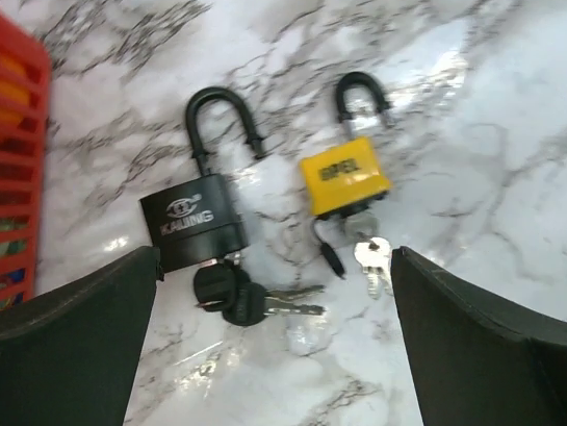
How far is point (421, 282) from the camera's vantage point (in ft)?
0.373

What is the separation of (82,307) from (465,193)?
22.9 centimetres

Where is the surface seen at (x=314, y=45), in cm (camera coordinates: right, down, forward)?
(2.0, -10.5, 25.2)

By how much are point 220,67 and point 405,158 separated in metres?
0.130

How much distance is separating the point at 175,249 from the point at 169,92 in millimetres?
101

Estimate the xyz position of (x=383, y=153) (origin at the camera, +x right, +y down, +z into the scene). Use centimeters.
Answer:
(6.3, -3.7, 25.5)

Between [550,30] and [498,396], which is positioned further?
[550,30]

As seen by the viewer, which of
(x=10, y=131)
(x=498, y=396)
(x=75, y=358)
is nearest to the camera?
(x=498, y=396)

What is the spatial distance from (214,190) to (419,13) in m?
0.167

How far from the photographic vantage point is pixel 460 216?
0.256m

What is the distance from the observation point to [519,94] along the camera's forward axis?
24.9 centimetres

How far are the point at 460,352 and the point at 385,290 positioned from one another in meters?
0.175

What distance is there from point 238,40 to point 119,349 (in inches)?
7.97

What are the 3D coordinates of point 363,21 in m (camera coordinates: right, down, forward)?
(0.050, -0.119, 0.250)

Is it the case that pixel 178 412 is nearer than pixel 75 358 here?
No

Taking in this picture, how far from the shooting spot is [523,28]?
0.246 meters

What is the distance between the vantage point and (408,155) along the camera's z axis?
0.836ft

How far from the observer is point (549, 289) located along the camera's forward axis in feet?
0.842

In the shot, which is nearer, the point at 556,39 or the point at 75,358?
the point at 75,358

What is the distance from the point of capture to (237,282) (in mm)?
250

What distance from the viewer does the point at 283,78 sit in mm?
255

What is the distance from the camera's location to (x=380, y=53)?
0.823ft

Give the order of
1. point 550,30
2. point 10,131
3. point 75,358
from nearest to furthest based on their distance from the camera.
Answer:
point 75,358 → point 10,131 → point 550,30
